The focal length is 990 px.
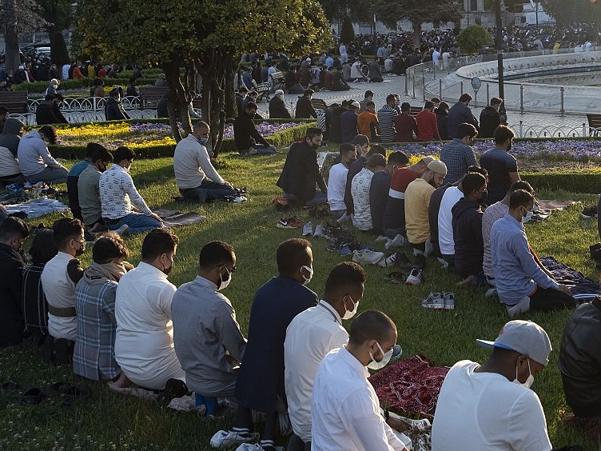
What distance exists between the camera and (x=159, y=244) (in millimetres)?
6491

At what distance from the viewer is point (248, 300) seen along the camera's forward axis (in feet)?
28.8

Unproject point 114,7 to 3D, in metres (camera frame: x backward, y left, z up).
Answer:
(-16.00, 2.94, 3.49)

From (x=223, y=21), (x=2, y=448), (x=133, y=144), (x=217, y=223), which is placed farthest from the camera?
(x=133, y=144)

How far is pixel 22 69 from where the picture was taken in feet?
115

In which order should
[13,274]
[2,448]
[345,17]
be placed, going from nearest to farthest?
[2,448] → [13,274] → [345,17]

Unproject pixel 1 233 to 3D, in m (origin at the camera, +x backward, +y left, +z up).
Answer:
(-8.05, 2.27, -0.04)

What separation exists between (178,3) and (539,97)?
1373 centimetres

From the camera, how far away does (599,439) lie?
565cm

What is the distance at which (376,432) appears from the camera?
4.60 metres

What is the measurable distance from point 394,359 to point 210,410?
4.17 ft

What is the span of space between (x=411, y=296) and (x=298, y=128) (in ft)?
39.1

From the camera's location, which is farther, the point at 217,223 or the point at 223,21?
the point at 223,21

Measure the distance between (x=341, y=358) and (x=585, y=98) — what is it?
21671 mm

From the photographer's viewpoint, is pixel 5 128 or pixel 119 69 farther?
pixel 119 69

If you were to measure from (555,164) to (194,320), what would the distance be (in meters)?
10.7

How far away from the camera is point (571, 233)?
11.0m

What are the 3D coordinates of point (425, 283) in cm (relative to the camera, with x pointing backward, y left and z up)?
(-918, -116, -53)

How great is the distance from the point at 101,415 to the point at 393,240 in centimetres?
461

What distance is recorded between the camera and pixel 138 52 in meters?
15.7

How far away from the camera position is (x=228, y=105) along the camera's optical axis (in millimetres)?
18193

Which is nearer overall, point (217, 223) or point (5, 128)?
point (217, 223)

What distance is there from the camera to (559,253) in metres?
10.1
